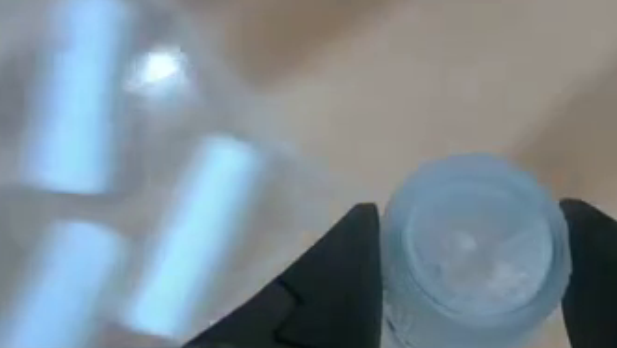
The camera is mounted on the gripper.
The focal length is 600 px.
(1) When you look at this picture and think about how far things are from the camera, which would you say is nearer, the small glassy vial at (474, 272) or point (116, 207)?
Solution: the small glassy vial at (474, 272)
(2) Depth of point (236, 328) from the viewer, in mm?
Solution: 66 millimeters
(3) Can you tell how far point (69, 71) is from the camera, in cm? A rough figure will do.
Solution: 26 centimeters
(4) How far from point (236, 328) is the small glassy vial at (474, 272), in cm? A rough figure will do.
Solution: 4 centimeters
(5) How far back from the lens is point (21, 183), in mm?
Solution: 256 millimeters
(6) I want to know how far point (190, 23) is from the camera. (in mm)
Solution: 271 millimeters
